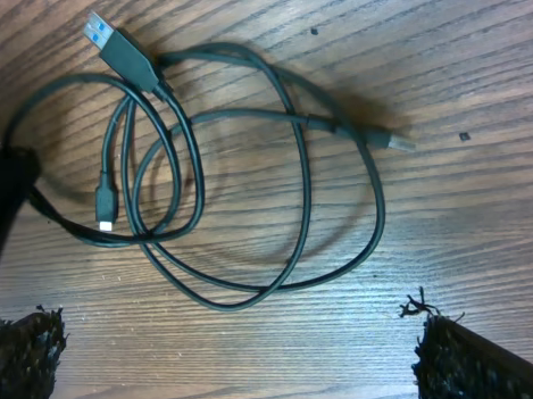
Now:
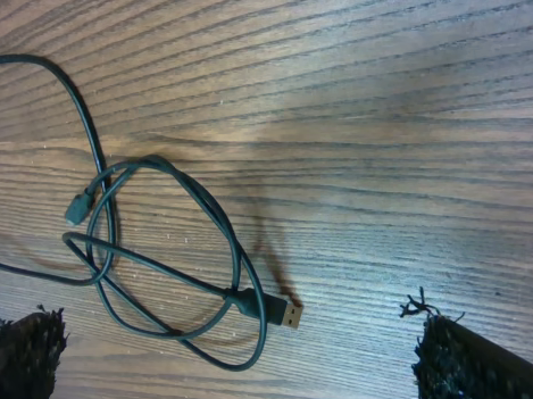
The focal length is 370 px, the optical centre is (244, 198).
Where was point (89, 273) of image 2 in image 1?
hidden
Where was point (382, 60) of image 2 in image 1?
[234, 103]
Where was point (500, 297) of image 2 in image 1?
[377, 278]
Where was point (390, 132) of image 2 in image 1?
[256, 159]
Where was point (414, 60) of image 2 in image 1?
[258, 99]
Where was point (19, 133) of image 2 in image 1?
out of view
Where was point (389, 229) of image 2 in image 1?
[278, 238]
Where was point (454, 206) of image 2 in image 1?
[321, 210]
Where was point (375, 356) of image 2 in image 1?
[298, 349]
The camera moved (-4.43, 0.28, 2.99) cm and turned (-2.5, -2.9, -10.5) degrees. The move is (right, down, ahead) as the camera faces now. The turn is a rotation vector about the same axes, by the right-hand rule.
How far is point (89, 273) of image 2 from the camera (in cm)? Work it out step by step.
Match in image 1: hidden, so can't triangulate
Depth ≈ 27.3 cm
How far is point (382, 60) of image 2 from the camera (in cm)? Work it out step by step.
Match in image 1: (234, 103)
Lens distortion: small
With the camera's turn undone = (234, 103) rotated by (2.5, 2.9, 10.5) degrees = (272, 87)
Disparity in x = 272 − 382 = -110 px
Pixels from centre = 272 − 244 = 28 px
Depth = (focal length × move right − pixels from centre × move ahead) / disparity = (370 × (-4.43) − 28 × 2.99) / (-110) = (-1639.1 − 83.72) / (-110) = -1722.82 / (-110) = 15.7 cm
